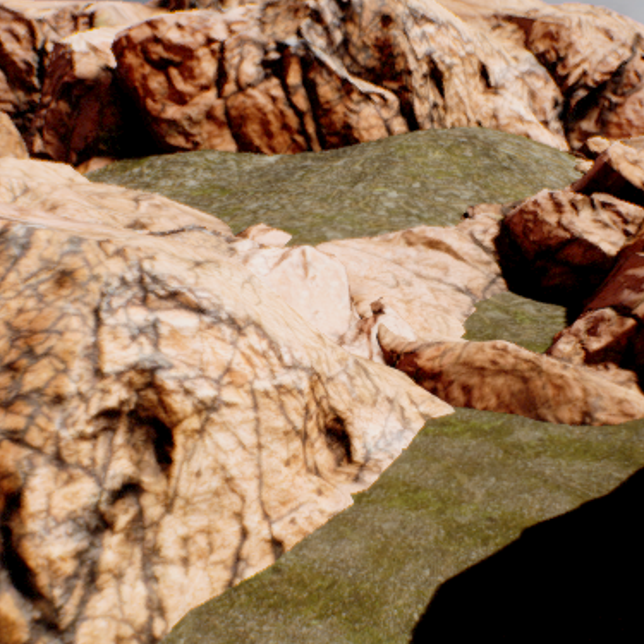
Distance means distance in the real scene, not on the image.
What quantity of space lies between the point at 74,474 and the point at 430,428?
8.51 m

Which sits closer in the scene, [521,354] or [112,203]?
[521,354]

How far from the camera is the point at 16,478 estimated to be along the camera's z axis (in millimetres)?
9024

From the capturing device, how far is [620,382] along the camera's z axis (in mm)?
14302

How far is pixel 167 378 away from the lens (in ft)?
34.3

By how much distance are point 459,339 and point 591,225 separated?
9601 millimetres

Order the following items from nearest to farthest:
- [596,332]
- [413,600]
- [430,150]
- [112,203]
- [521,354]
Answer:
[413,600] < [521,354] < [596,332] < [112,203] < [430,150]

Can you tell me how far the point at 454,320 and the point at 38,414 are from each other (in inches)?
596

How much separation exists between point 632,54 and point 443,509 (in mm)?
68191

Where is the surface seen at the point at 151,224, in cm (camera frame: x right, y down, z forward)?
(-741, -442, 2620)

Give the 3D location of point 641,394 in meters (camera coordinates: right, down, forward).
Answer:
(8.50, 1.91, 13.49)

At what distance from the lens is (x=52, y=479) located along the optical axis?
30.1ft

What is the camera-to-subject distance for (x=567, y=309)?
21611 millimetres

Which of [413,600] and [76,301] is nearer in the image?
[413,600]

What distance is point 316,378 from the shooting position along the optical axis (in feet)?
41.9

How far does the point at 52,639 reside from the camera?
9.04 meters

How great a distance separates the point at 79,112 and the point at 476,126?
123ft

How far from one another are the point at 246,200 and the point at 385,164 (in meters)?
10.6

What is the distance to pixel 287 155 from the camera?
160 ft

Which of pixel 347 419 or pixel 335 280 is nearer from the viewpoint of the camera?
pixel 347 419

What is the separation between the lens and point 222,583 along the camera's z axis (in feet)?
34.4

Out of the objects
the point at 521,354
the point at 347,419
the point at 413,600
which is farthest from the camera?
the point at 521,354

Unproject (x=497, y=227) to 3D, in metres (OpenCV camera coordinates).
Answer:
(8.80, -4.71, 26.34)
